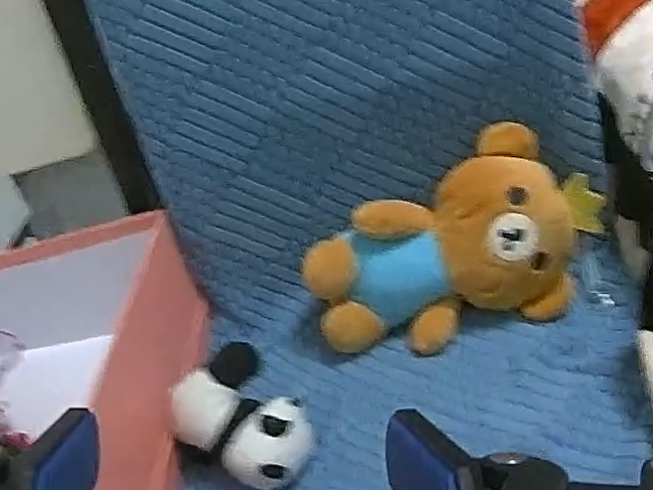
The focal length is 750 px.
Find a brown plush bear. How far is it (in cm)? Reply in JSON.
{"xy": [497, 237], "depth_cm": 50.2}
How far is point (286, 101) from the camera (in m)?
0.55
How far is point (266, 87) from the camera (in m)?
0.55
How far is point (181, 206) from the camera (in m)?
0.60
